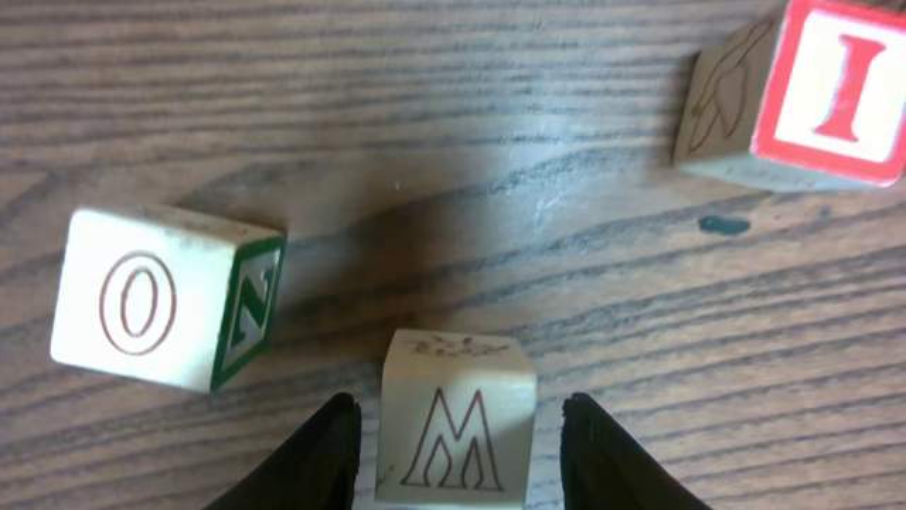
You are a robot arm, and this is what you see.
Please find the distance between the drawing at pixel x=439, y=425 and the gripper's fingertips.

Around 0.8 cm

